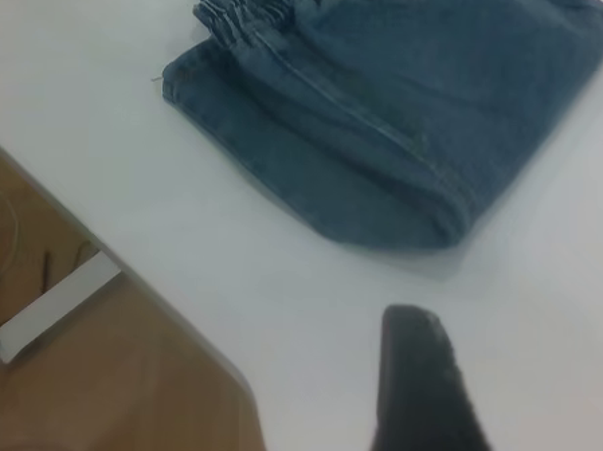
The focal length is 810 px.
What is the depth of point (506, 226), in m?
0.510
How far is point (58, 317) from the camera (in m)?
1.420
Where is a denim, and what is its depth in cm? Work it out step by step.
Location: (382, 82)
Opposite edges: (193, 48), (543, 137)
Apparent size = sqrt((543 - 193)^2 + (137 - 48)^2) = 361 px
Physical size: about 25.3 cm
Distance from the camera = focal length * physical size / apparent size = 810 * 25.3 / 361 = 56.8 cm
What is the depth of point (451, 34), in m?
0.607
